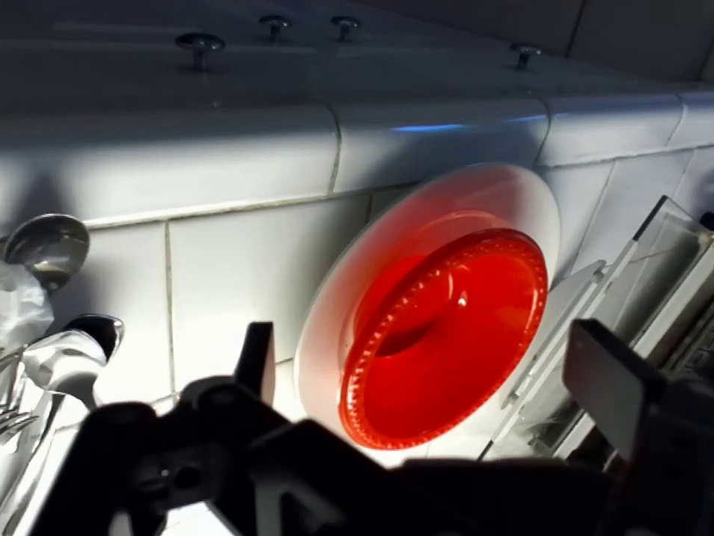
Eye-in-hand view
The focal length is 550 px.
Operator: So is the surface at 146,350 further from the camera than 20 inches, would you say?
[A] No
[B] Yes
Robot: A
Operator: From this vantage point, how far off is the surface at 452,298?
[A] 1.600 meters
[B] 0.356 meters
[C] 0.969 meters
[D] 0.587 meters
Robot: B
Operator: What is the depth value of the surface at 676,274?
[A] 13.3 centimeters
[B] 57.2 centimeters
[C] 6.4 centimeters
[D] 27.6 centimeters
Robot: B
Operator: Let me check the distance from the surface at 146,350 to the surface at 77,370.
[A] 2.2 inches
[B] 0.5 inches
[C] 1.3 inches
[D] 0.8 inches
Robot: C
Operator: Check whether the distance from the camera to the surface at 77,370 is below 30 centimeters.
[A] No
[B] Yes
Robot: B
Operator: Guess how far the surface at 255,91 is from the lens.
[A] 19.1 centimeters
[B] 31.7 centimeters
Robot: B
